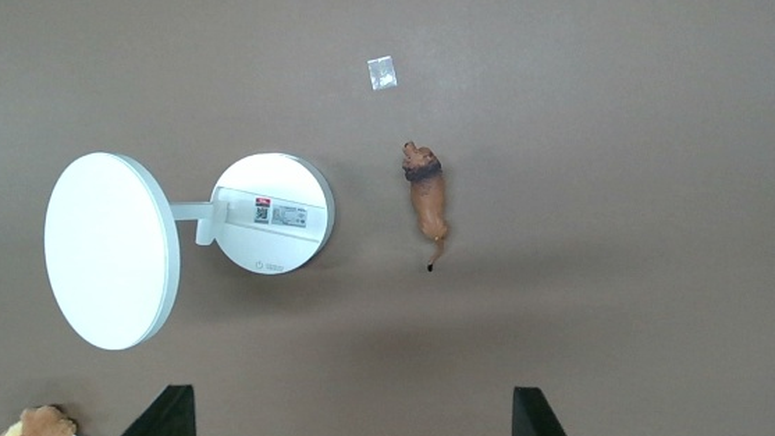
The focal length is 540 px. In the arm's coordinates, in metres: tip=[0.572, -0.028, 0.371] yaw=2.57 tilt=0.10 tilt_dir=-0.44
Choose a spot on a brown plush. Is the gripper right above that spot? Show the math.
Brown plush: pixel (420, 167)
Where the gripper would land: (416, 218)
Error right in the image ≈ 0.008 m
Error up in the image ≈ 0.055 m
Image right, in the arm's axes = (cos(yaw), sin(yaw)) = (cos(2.57), sin(2.57)) = (-0.841, 0.541)
Image up, in the arm's axes = (-sin(yaw), cos(yaw)) = (-0.541, -0.841)
Move = error right × image right + error up × image up = 0.008 × (-0.841, 0.541) + 0.055 × (-0.541, -0.841) = (-0.036, -0.042) m
Target = tip + move = (0.572, -0.028) + (-0.036, -0.042) = (0.536, -0.070) m
Distance to move = √((-0.036)² + (-0.042)²) = 0.055 m
Lined up (within 0.02 m)? 0.055 ≥ 0.02, so no
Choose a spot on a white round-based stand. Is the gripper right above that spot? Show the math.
White round-based stand: pixel (112, 237)
Where the gripper would land: (416, 218)
Error right in the image ≈ -0.166 m
Error up in the image ≈ 0.025 m, ignoring height (the point only appears below the landing spot because of the viewpoint)
Image right, in the arm's axes = (cos(yaw), sin(yaw)) = (cos(2.57), sin(2.57)) = (-0.841, 0.541)
Image up, in the arm's axes = (-sin(yaw), cos(yaw)) = (-0.541, -0.841)
Move = error right × image right + error up × image up = -0.166 × (-0.841, 0.541) + 0.025 × (-0.541, -0.841) = (0.126, -0.111) m
Target = tip + move = (0.572, -0.028) + (0.126, -0.111) = (0.698, -0.139) m
Distance to move = √(0.126² + (-0.111)²) = 0.168 m
Lined up (within 0.02 m)? 0.168 ≥ 0.02, so no
